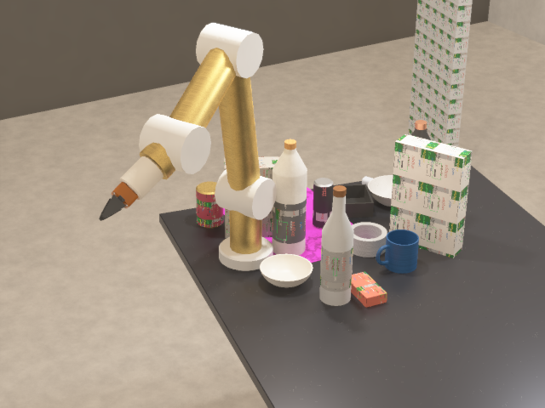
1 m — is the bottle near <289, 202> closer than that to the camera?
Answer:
no
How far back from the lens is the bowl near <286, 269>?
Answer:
2.82 m
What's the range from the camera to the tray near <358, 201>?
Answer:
3.17 m
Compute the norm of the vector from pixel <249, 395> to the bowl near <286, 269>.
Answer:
1.13 m
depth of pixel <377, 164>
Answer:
5.48 m
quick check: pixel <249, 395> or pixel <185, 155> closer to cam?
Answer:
pixel <185, 155>
